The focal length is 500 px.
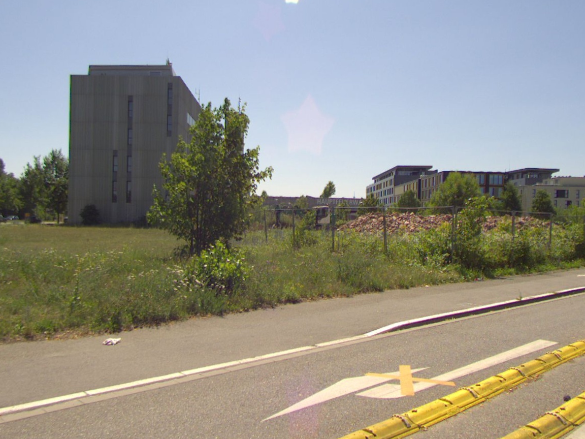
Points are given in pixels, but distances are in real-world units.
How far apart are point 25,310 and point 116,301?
1.32 metres

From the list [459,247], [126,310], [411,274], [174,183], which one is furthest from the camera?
[174,183]

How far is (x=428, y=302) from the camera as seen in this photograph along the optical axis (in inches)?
381

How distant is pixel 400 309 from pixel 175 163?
966cm

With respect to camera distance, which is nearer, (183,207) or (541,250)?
(183,207)

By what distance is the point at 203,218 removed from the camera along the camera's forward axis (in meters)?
16.2

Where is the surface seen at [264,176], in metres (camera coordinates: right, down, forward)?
(-0.95, -1.39, 16.78)

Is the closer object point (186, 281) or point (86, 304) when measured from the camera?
point (86, 304)

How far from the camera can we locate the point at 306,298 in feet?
31.4

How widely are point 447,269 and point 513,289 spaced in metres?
1.91

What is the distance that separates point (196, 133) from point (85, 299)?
10.1m

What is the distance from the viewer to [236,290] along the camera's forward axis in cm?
876

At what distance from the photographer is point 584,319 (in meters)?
8.72

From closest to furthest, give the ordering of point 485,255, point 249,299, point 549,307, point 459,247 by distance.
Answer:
point 249,299 < point 549,307 < point 459,247 < point 485,255

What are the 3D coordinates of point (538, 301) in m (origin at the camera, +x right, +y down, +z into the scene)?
(5.18, 1.67, 10.93)

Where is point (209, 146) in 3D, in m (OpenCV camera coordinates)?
(-2.69, -2.29, 16.28)

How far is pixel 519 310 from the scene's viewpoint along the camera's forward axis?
31.1ft

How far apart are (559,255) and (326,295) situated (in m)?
13.6

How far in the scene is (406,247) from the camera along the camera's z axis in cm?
1786

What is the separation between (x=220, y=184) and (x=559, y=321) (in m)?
11.5

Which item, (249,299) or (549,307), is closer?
(249,299)

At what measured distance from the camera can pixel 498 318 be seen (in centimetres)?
851

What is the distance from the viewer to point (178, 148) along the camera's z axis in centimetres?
1663
